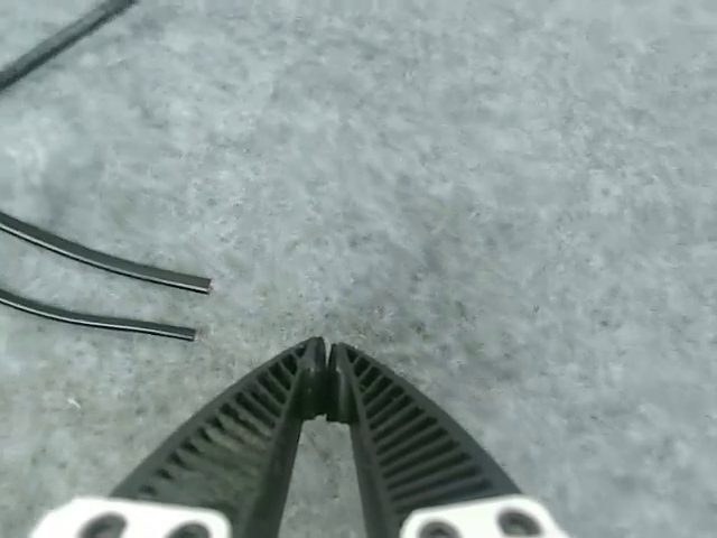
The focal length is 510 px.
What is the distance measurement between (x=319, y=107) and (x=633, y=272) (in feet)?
0.496

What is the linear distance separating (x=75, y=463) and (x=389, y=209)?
0.136 m

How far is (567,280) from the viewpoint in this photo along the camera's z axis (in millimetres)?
210

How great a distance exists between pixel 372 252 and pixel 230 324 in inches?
2.32

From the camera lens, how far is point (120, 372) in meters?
0.160

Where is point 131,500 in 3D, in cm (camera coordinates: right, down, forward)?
(-3.3, 3.5, 7.5)

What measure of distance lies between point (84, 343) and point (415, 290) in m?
0.114

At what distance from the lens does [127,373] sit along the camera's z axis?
16.1 centimetres

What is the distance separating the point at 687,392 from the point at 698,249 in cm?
6.9

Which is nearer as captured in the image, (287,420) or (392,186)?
(287,420)

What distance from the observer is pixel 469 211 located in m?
0.210

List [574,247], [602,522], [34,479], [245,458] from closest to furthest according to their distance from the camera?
[245,458] < [34,479] < [602,522] < [574,247]

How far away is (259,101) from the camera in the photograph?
8.04 inches

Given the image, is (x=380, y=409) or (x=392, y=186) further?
(x=392, y=186)

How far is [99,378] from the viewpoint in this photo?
159 millimetres

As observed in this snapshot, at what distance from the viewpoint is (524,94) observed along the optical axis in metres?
0.238

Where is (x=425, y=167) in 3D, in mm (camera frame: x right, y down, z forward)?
(30, -40, 212)

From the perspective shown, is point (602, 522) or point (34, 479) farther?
point (602, 522)

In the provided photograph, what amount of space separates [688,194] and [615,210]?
4.6 cm

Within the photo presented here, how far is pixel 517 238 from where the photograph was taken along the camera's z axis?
211 millimetres

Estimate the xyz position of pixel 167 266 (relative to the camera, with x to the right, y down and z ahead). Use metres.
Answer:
(-0.064, 0.001, 0.175)

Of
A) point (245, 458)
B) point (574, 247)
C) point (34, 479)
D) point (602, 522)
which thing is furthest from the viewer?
point (574, 247)

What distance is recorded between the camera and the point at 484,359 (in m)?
0.190
